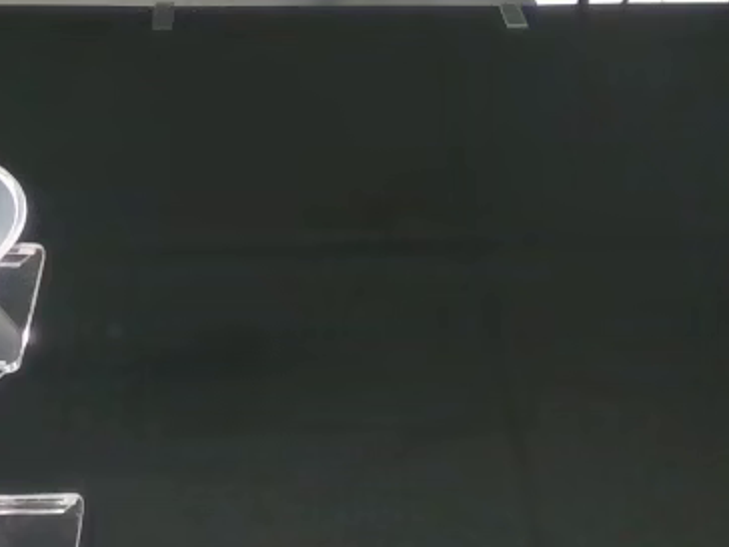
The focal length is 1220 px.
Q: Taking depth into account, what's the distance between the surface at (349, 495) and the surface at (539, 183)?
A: I get 31.7cm.
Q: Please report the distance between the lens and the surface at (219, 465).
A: The depth is 64.7cm.
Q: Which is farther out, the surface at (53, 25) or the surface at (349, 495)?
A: Looks like the surface at (53, 25).
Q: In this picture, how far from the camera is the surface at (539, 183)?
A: About 86.4cm from the camera.
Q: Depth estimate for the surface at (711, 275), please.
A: Depth: 79.5cm.
